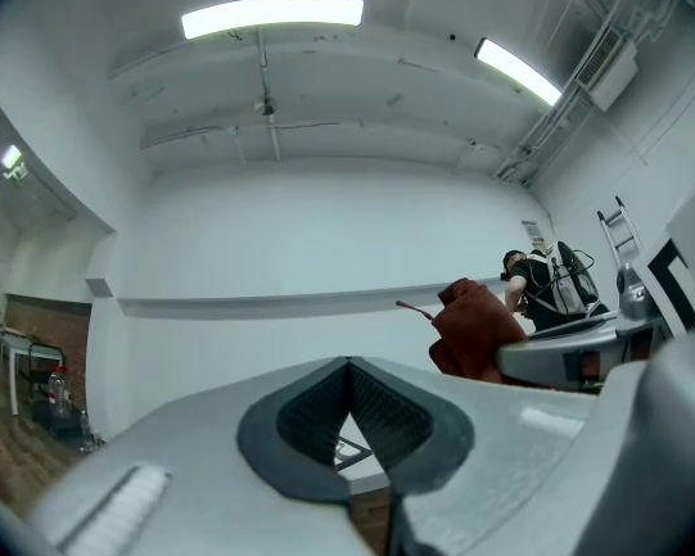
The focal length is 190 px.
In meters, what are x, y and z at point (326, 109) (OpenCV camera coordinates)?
(-0.213, -1.758, 1.592)

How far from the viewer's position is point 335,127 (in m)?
1.633

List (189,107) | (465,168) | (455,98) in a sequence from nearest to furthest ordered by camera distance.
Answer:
(189,107) → (455,98) → (465,168)

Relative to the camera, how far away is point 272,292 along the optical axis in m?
1.416

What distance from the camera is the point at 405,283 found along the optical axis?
1587 mm

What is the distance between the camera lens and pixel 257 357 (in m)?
1.361

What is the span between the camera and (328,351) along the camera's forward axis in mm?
1450

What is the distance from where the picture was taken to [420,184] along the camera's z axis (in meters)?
2.009

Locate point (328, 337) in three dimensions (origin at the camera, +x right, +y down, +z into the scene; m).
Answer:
(-0.149, 0.463, 1.487)

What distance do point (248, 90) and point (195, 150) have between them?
87.5cm

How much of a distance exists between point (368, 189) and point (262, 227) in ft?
3.651

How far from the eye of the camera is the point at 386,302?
1640 mm

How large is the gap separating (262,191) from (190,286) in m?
1.090

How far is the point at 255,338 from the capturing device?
1405mm

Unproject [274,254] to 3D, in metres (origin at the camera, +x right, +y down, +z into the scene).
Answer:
(-0.597, -0.183, 1.508)

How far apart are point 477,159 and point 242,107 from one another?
9.800ft

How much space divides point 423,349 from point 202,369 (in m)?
1.791

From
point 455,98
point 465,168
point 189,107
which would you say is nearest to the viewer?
point 189,107

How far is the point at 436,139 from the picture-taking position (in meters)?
1.821

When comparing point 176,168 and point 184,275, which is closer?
point 184,275

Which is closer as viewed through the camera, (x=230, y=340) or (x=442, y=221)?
(x=230, y=340)

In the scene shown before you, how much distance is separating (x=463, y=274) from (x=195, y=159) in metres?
3.120

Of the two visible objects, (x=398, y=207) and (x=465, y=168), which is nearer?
(x=398, y=207)
